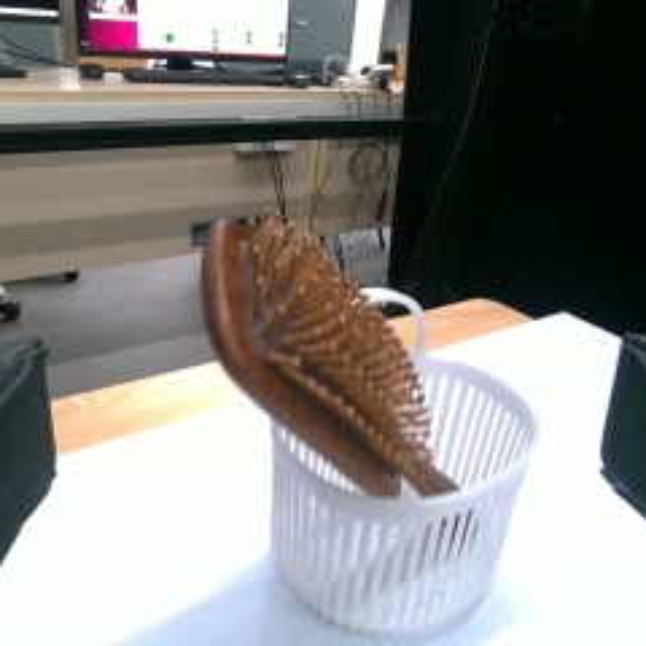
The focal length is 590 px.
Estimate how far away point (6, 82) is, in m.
1.298
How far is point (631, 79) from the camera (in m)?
1.226
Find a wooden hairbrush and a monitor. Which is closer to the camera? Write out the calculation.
Wooden hairbrush: at (313, 356), depth ≈ 19.8 cm
Monitor: at (178, 33), depth ≈ 162.3 cm
Comparison: 19.8 < 162.3
Answer: wooden hairbrush
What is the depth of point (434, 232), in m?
1.490
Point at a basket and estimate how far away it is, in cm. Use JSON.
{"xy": [383, 558], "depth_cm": 24.9}
